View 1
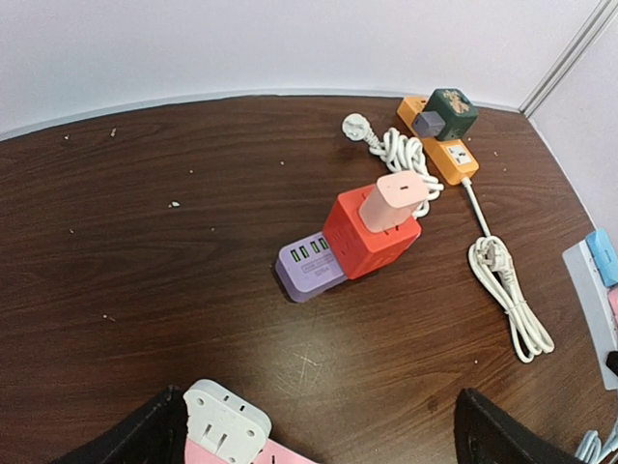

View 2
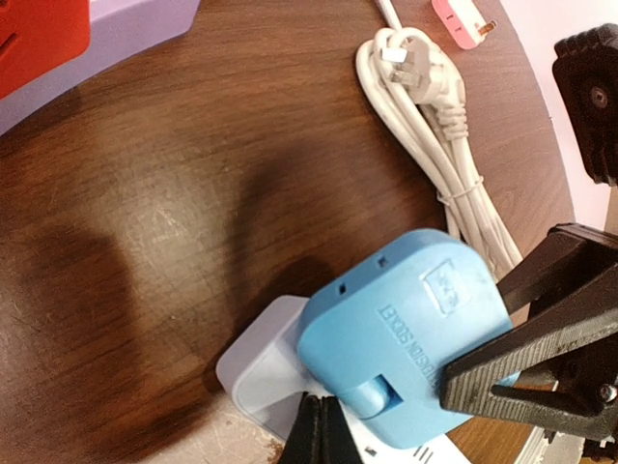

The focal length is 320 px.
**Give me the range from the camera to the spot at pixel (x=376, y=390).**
3.4 inches

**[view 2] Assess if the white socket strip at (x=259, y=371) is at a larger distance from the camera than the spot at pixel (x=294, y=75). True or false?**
false

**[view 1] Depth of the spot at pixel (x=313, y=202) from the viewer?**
14.8 inches

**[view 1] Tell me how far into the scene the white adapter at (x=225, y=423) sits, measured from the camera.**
7.5 inches

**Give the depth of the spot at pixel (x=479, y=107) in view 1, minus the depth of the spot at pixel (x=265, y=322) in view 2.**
18.7 inches

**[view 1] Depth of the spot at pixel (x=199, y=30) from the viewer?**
13.4 inches

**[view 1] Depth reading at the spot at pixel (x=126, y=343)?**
10.2 inches

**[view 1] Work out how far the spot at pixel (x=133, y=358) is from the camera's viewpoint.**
10.0 inches

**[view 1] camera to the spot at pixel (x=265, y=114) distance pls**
16.8 inches

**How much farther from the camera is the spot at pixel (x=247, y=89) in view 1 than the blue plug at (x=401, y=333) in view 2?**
14.5 inches

